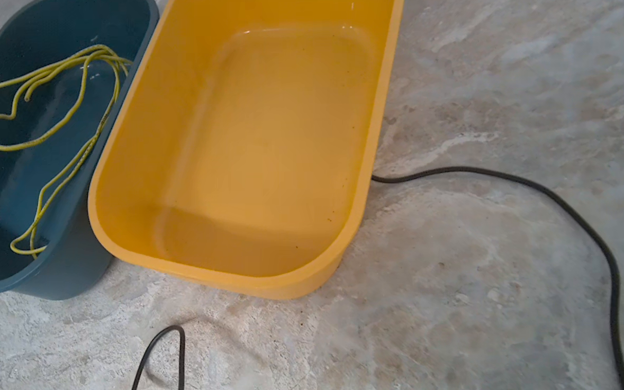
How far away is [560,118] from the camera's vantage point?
27.1 cm

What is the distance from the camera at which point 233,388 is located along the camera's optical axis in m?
0.202

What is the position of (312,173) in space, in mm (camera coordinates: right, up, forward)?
(-2, 12, 265)

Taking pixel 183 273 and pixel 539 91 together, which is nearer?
pixel 183 273

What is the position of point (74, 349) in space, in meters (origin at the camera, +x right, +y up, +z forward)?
(-0.171, -0.103, 0.219)

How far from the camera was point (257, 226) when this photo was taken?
24.9 centimetres

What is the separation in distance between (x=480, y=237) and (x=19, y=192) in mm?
369

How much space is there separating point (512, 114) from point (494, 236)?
85 millimetres

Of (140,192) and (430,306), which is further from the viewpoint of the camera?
(140,192)

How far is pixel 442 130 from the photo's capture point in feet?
0.907

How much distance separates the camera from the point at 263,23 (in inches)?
13.05

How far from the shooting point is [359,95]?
292 mm

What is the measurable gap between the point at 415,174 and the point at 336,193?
2.07 inches

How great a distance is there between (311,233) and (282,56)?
0.155 m

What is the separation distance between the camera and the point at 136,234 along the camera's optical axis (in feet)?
0.733

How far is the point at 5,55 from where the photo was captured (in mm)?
294

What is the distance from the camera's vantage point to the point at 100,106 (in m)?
0.322

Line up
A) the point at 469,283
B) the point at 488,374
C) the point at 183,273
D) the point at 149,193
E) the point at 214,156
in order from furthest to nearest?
the point at 214,156 > the point at 149,193 > the point at 469,283 > the point at 488,374 > the point at 183,273

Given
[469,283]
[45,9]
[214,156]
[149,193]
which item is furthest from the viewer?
[45,9]

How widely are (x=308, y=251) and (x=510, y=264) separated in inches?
4.55

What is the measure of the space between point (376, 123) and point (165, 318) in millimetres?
175

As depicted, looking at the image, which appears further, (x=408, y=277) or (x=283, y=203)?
(x=283, y=203)

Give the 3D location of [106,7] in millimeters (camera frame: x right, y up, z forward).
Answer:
(-177, 149, 304)
